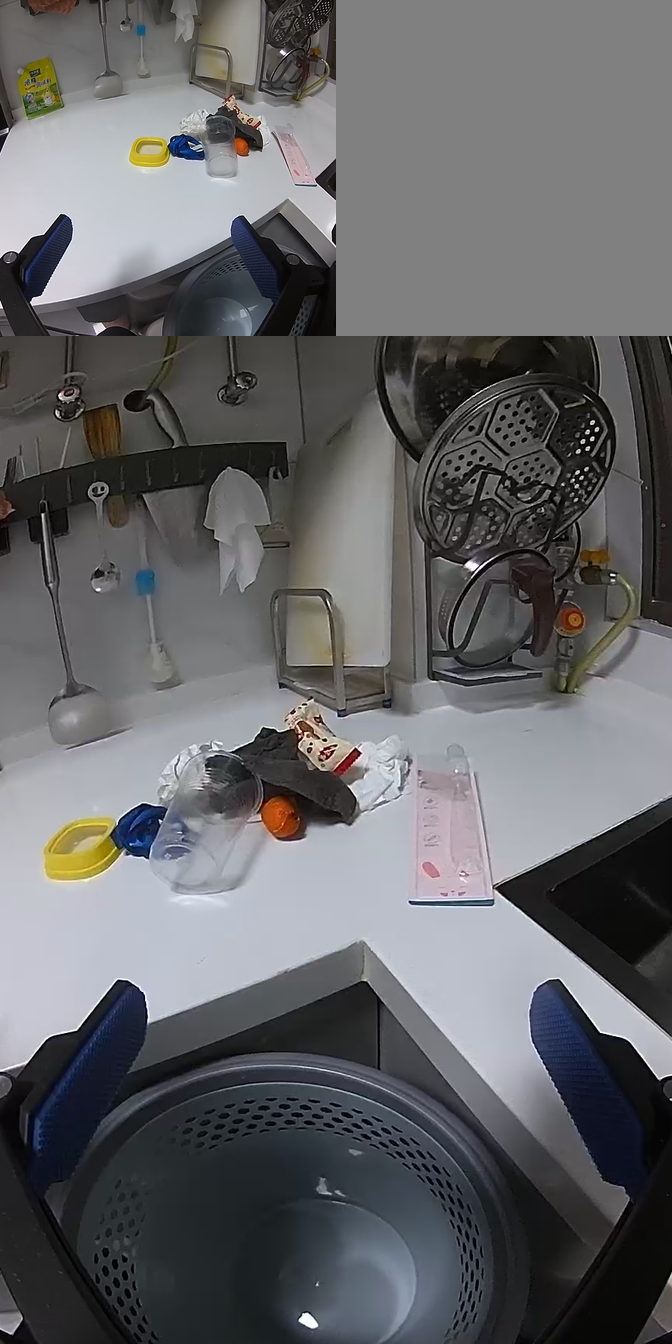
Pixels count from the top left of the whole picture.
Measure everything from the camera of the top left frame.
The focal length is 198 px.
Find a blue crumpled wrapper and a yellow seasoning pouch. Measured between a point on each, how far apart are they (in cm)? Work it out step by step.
Blue crumpled wrapper: at (184, 146), depth ≈ 33.8 cm
Yellow seasoning pouch: at (41, 88), depth ≈ 51.7 cm
Gap in the image plane ≈ 44.9 cm
Depth gap = 51.7 - 33.8 = 17.9 cm
Distance = sqrt(gap in the image plane^2 + depth gap^2) = sqrt(44.9^2 + 17.9^2) = 48.3 cm
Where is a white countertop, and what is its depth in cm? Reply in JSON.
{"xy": [87, 190], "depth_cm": 29.2}
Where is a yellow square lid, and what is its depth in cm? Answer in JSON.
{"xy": [150, 151], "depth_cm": 36.3}
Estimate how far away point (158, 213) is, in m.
0.26
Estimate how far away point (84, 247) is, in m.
0.21
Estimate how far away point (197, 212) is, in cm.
25.4
